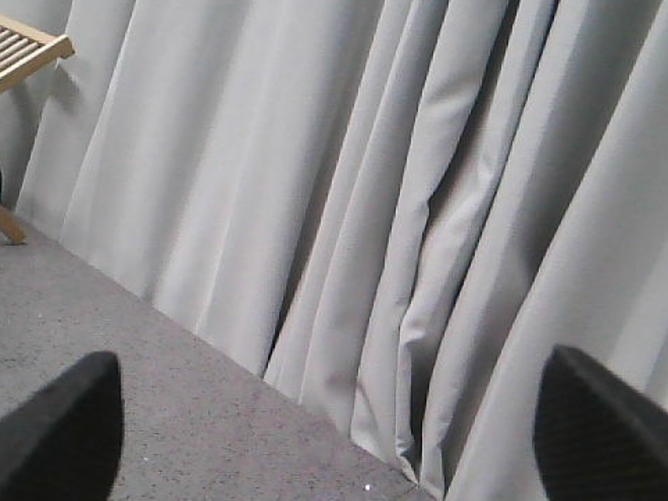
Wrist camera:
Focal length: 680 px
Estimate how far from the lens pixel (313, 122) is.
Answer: 70.9 centimeters
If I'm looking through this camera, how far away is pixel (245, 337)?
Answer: 76.8 centimeters
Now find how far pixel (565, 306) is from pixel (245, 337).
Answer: 35.8 centimeters
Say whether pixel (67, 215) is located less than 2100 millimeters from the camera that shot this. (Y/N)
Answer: Y
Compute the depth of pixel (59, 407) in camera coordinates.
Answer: 9.2 centimeters
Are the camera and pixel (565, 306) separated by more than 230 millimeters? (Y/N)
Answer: Y
